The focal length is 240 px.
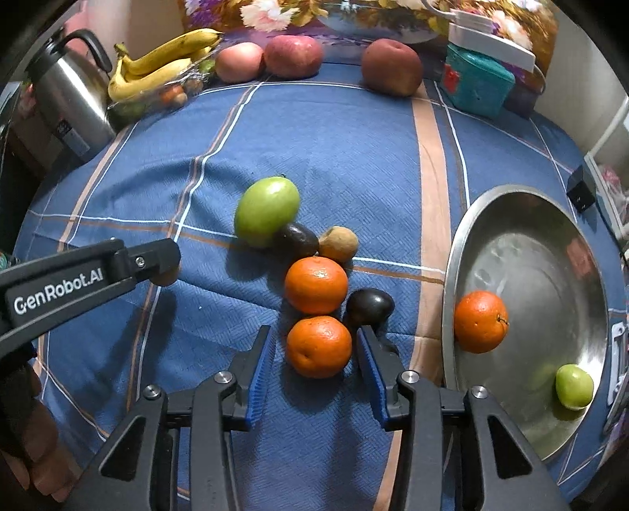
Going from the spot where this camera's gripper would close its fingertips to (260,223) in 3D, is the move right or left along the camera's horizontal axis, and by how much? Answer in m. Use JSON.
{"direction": "left", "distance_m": 0.034}

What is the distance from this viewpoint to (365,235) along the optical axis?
16.9 cm

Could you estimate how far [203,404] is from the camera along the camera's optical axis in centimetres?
6.2

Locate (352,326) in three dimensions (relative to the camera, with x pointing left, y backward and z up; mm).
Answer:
(-24, -144, -34)

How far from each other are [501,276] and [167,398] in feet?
0.741

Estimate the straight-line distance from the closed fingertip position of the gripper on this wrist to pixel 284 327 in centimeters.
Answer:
3.0

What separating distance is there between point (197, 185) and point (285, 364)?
0.564 feet

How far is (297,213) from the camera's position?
0.534ft

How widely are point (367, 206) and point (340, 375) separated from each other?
0.396 feet

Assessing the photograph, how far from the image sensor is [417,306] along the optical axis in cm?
14.9

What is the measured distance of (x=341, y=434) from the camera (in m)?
0.128

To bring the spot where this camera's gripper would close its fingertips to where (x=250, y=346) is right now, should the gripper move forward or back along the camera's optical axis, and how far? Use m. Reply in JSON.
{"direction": "forward", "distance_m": 0.019}

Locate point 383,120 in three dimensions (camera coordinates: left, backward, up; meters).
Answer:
(-0.072, -0.204, 0.152)

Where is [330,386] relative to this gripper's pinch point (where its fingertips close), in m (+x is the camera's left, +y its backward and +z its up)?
(-0.010, -0.009, -0.037)

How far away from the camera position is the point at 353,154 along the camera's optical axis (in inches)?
7.41

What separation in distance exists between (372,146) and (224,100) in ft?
0.682

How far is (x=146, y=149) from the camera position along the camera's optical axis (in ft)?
0.743

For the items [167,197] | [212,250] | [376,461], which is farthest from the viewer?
[167,197]

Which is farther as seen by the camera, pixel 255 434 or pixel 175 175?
pixel 175 175

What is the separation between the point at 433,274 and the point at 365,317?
0.205ft

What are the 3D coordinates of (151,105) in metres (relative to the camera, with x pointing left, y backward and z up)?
(0.246, -0.240, 0.251)

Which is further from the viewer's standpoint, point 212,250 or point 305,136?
point 305,136

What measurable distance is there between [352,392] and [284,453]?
0.063 meters

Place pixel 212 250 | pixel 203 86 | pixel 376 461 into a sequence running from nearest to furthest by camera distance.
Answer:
pixel 376 461 < pixel 212 250 < pixel 203 86

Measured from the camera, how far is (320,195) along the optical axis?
180 millimetres

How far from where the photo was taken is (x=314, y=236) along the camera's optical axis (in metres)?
0.148

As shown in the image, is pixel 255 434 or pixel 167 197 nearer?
pixel 255 434
